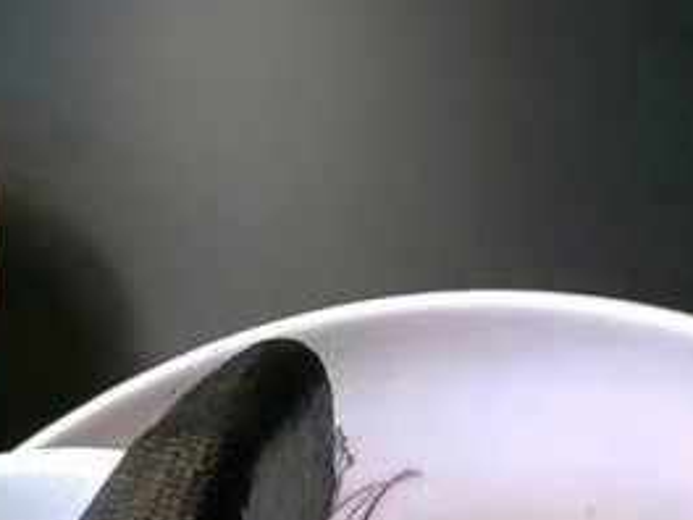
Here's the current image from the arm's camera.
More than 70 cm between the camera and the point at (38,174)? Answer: no
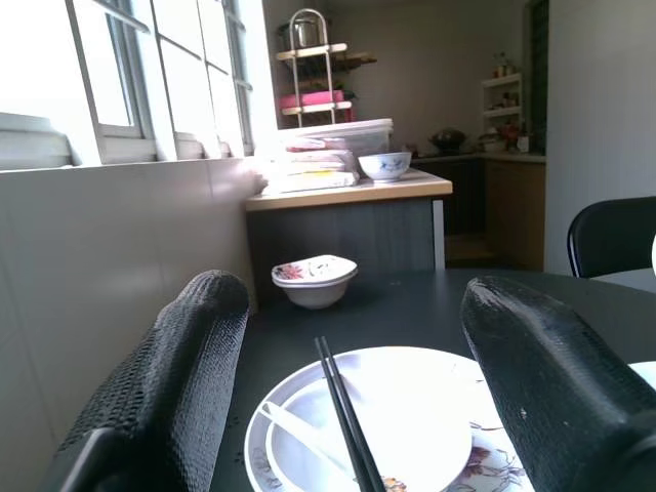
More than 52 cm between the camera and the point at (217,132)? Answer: yes
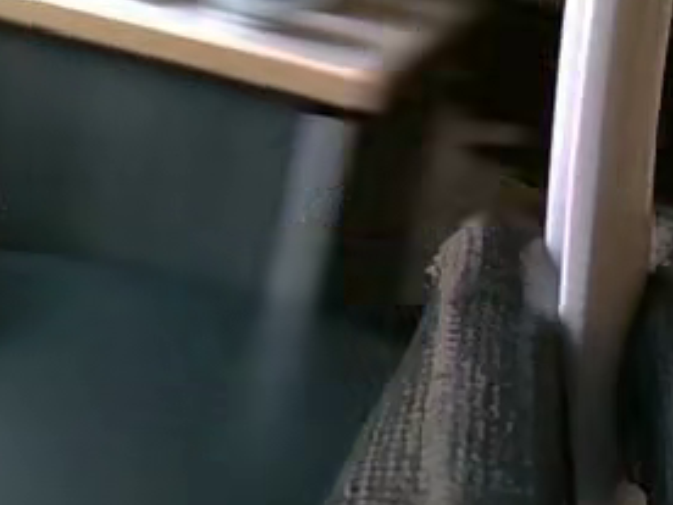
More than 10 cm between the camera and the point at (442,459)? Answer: no
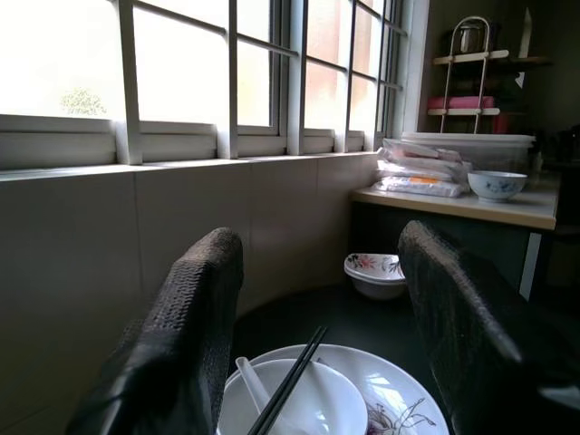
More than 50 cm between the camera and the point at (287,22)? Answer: yes
